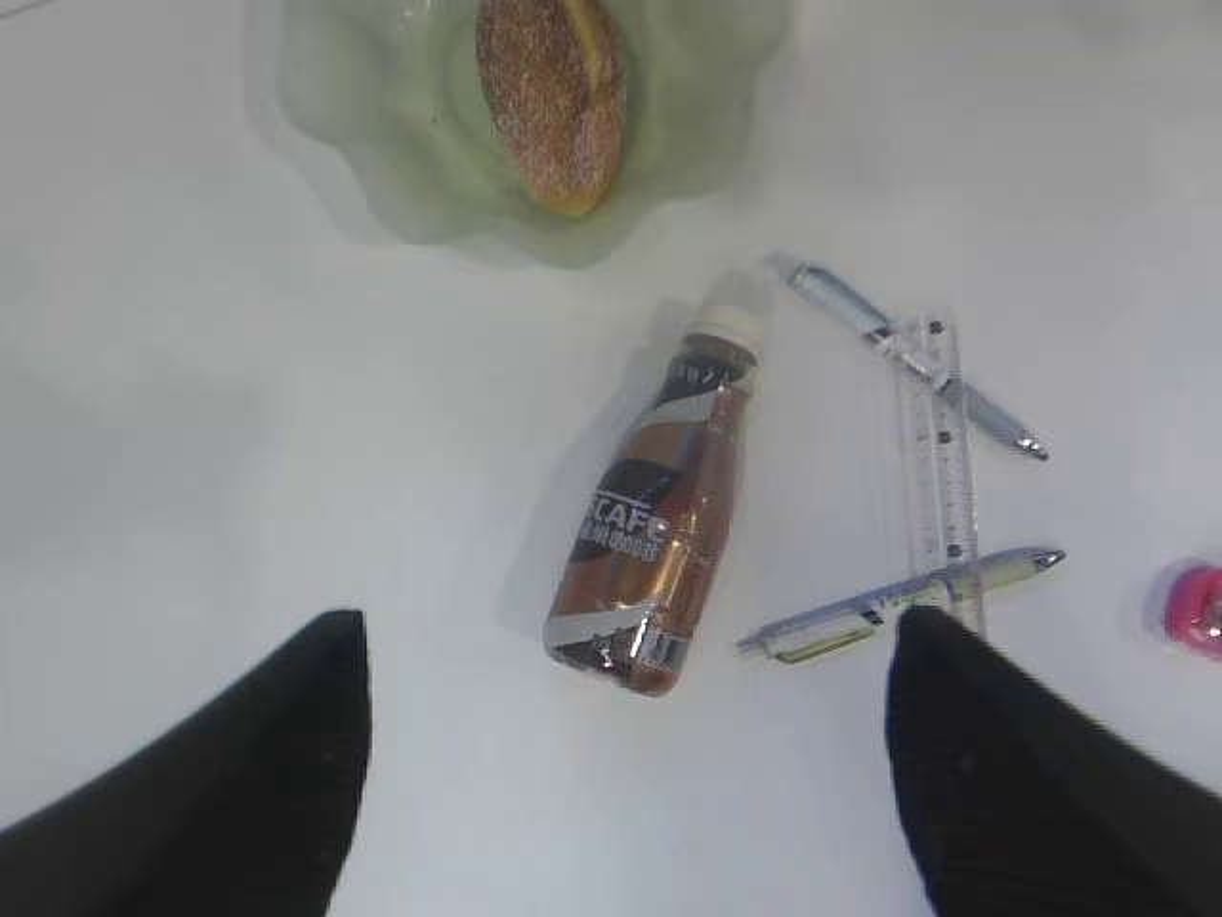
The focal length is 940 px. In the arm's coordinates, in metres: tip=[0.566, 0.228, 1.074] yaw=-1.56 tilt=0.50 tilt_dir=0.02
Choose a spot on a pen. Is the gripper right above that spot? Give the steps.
Pen: at (799, 639)
Going straight down, the gripper lands at: (625, 591)
Gap right in the image ≈ 0.076 m
Gap up in the image ≈ -0.023 m
Image right, in the arm's axes = (cos(yaw), sin(yaw)) = (cos(-1.56), sin(-1.56)) = (0.011, -1.000)
Image up, in the arm's axes = (-sin(yaw), cos(yaw)) = (1.000, 0.011)
Move = gap right × image right + gap up × image up = 0.076 × (0.011, -1.000) + (-0.023) × (1.000, 0.011) = (-0.022, -0.076) m
Target = tip + move = (0.566, 0.228) + (-0.022, -0.076) = (0.544, 0.152) m
Length of the move = √((-0.022)² + (-0.076)²) = 0.079 m
Lined up (within 0.02 m)? 0.079 ≥ 0.02, so no
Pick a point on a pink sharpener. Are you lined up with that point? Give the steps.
Pink sharpener: at (1194, 606)
Going straight down, the gripper lands at: (625, 591)
Gap right in the image ≈ 0.242 m
Gap up in the image ≈ -0.007 m
Image right, in the arm's axes = (cos(yaw), sin(yaw)) = (cos(-1.56), sin(-1.56)) = (0.011, -1.000)
Image up, in the arm's axes = (-sin(yaw), cos(yaw)) = (1.000, 0.011)
Move = gap right × image right + gap up × image up = 0.242 × (0.011, -1.000) + (-0.007) × (1.000, 0.011) = (-0.004, -0.242) m
Target = tip + move = (0.566, 0.228) + (-0.004, -0.242) = (0.562, -0.014) m
Length of the move = √((-0.004)² + (-0.242)²) = 0.242 m
Lined up (within 0.02 m)? 0.242 ≥ 0.02, so no
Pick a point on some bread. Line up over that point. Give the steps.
Bread: at (548, 62)
Going straight down, the gripper lands at: (625, 591)
Gap right in the image ≈ -0.033 m
Gap up in the image ≈ 0.212 m
Image right, in the arm's axes = (cos(yaw), sin(yaw)) = (cos(-1.56), sin(-1.56)) = (0.011, -1.000)
Image up, in the arm's axes = (-sin(yaw), cos(yaw)) = (1.000, 0.011)
Move = gap right × image right + gap up × image up = -0.033 × (0.011, -1.000) + 0.212 × (1.000, 0.011) = (0.212, 0.035) m
Target = tip + move = (0.566, 0.228) + (0.212, 0.035) = (0.778, 0.263) m
Length of the move = √(0.212² + 0.035²) = 0.215 m
Already lined up (within 0.02 m)? 0.215 ≥ 0.02, so no
